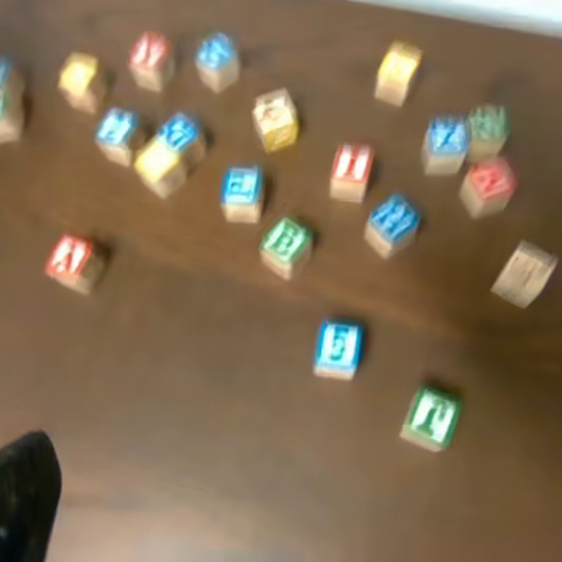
Which of the gripper's sides, left or right, faces the red-edged block at (353, 161) from the wrist camera's view? Format: JSON
Answer: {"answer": "right"}
If a laser dot intended for the blue block at (394, 219) fell on the yellow cube at (277, 124), would the dot be off to the left or right of where it should be? Format: JSON
Answer: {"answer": "left"}
Suppose a robot labels objects in order along a horizontal pass, and the blue block at (394, 219) gets an earlier label than the yellow cube at (277, 124). Did it start at the left or right? Format: JSON
Answer: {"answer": "right"}
Turn the image a quarter turn counterclockwise. Which of the blue block at (394, 219) or the yellow cube at (277, 124) would then be further left? Format: JSON
Answer: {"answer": "the yellow cube"}
